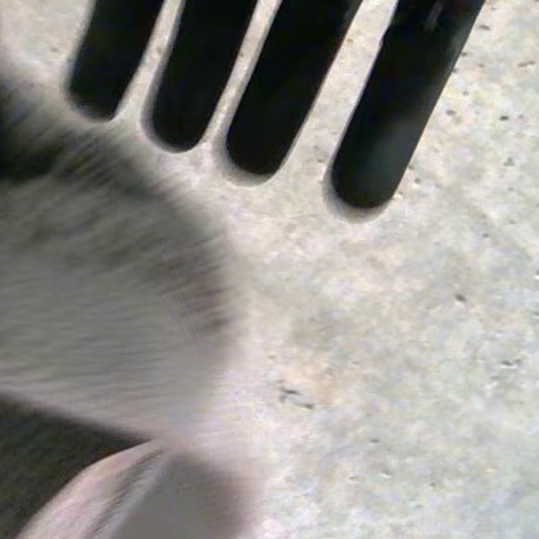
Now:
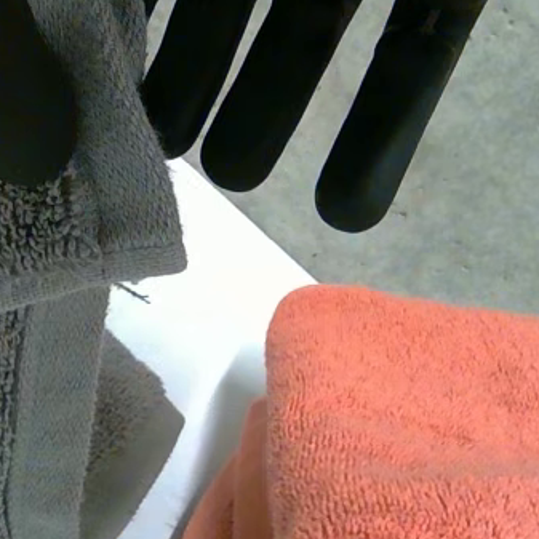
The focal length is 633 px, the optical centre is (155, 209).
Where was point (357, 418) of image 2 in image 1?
out of view
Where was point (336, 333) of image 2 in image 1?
out of view
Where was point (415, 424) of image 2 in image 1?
out of view
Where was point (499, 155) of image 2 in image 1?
[415, 334]
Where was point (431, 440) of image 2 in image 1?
out of view
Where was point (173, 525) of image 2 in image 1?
out of view
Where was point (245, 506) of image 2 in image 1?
out of view
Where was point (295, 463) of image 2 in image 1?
out of view
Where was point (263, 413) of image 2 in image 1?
out of view
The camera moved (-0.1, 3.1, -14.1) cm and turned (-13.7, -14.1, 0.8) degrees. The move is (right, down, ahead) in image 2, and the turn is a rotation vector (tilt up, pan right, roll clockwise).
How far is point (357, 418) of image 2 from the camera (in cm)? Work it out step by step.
Same point in image 1: out of view, so can't triangulate
Estimated depth ≈ 21.7 cm
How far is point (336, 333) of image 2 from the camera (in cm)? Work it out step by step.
Same point in image 1: out of view, so can't triangulate
Estimated depth ≈ 28.3 cm
